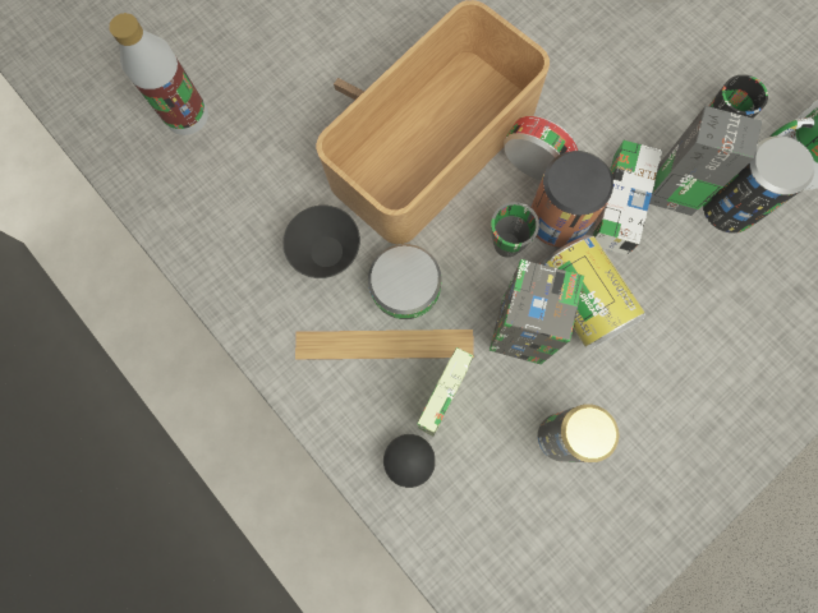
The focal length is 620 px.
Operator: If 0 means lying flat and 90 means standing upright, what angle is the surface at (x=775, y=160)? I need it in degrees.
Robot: Approx. 0 deg
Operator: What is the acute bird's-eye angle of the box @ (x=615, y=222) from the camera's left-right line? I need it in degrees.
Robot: Approx. 72 deg
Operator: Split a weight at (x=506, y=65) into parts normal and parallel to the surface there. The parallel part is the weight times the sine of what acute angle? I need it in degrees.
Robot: Approx. 90 deg
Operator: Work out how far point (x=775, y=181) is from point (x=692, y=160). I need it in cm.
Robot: Approx. 8 cm
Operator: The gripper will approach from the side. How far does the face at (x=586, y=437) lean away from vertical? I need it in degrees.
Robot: Approx. 90 deg
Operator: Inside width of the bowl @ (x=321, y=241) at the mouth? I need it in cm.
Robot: Approx. 9 cm
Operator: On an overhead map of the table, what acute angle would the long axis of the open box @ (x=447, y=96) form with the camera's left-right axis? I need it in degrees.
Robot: Approx. 47 deg
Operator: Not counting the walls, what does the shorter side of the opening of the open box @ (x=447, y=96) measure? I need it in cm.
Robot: Approx. 13 cm
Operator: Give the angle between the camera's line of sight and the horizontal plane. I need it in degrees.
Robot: Approx. 76 deg
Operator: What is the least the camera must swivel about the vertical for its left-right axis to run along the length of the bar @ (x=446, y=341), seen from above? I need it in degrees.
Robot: Approx. 0 deg
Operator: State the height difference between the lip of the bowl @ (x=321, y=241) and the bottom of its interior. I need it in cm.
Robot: Approx. 4 cm
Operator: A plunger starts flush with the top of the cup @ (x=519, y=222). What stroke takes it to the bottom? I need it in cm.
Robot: Approx. 7 cm
